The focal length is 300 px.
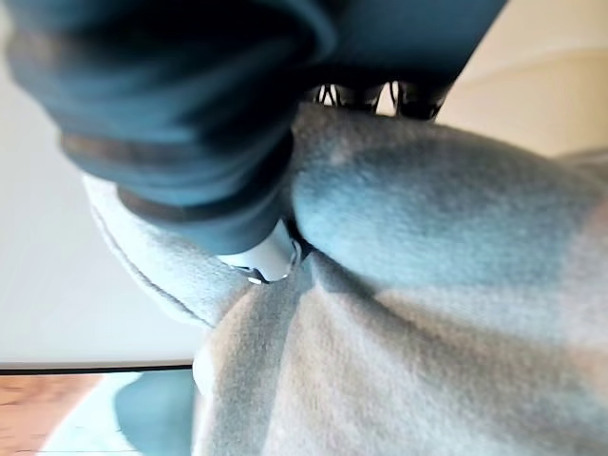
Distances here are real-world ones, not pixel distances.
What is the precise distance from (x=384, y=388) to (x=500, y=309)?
45 mm

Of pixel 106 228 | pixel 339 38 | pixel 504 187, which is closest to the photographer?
pixel 339 38

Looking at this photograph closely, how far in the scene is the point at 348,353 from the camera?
108 millimetres

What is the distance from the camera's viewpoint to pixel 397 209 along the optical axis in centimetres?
9.1

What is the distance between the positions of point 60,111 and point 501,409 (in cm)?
13.3

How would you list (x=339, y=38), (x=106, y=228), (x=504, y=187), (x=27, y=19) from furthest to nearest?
(x=106, y=228) > (x=504, y=187) > (x=339, y=38) > (x=27, y=19)

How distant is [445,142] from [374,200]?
25 millimetres

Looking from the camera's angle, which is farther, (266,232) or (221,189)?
(266,232)

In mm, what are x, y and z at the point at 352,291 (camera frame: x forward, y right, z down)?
(109, 23, 18)

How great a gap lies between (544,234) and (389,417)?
0.075 metres

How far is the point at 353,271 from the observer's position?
0.351ft

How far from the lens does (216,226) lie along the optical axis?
0.251ft

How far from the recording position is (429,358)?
9.8cm

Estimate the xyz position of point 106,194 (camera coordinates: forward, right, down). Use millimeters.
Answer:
(95, -58, -15)

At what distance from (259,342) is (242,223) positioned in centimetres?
5.5

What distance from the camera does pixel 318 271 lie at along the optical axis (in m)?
0.116

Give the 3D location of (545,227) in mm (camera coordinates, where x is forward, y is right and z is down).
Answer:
(86, 73, -4)

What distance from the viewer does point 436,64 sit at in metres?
0.074

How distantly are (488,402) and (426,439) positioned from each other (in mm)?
23

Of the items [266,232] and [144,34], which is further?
[266,232]

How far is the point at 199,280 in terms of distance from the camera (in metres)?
0.110

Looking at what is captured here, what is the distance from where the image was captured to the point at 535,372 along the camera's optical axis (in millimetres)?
92

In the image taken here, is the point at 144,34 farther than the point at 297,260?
No
